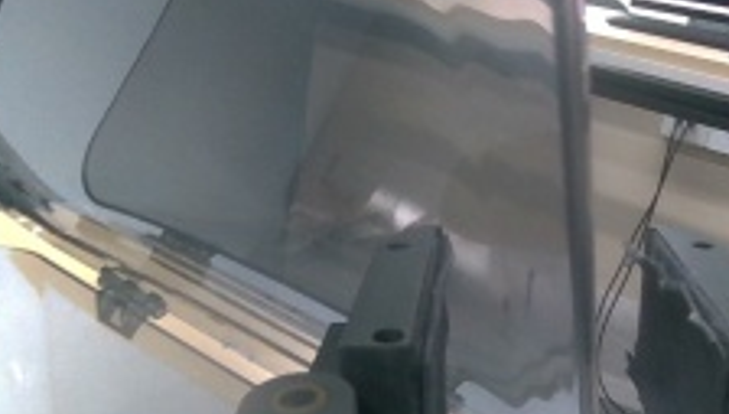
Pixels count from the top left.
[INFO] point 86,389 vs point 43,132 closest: Point 43,132.
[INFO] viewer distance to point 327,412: 2.5 in.
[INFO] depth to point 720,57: 46.3 in.
